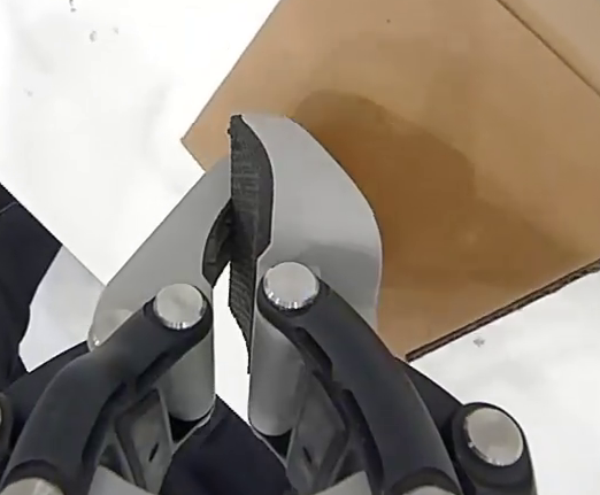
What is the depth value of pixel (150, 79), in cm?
24.7 cm
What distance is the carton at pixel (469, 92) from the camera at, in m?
0.115 m
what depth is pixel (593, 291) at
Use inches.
7.4 in
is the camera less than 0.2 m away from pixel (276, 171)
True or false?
True
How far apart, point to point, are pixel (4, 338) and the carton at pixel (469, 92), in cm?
100.6 cm
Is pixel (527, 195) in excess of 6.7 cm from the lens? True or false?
True
